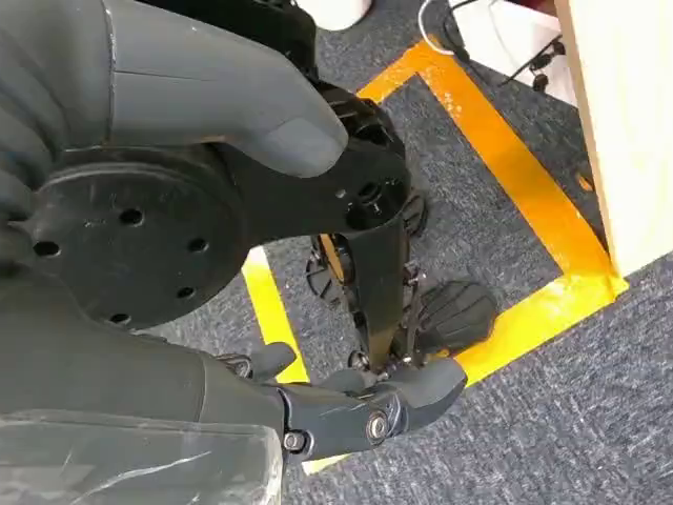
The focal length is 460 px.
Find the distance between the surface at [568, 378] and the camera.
About 506 mm

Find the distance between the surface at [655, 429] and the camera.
About 454 mm

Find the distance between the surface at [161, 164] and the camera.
About 169 mm

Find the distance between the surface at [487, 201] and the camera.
About 619 mm

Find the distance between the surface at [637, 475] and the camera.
About 450 mm

